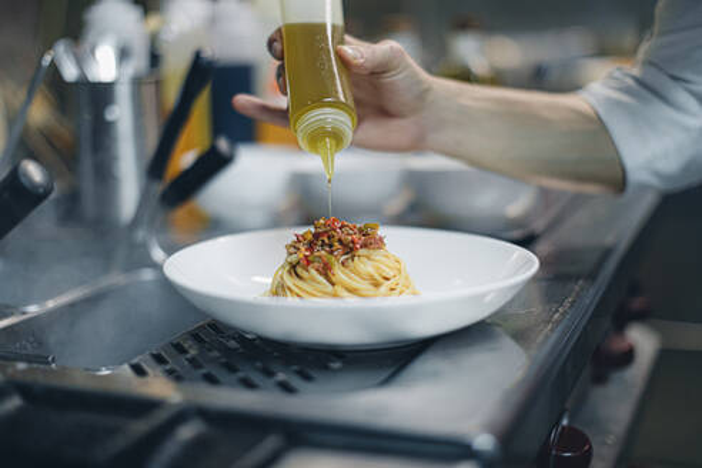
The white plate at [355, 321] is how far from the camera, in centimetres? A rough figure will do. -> Around 72 centimetres
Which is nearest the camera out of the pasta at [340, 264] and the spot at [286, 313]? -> The spot at [286, 313]
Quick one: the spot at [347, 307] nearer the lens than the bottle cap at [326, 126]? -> Yes
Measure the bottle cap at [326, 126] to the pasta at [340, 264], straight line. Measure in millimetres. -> Around 104 millimetres
